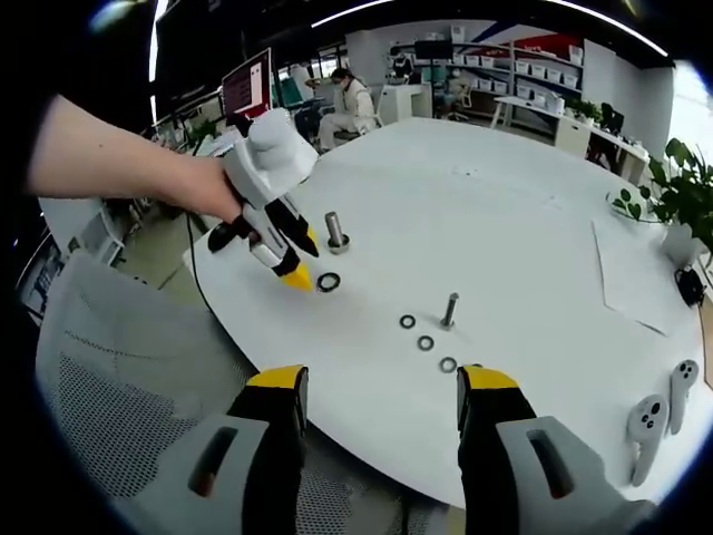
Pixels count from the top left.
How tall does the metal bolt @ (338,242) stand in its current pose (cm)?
6cm.
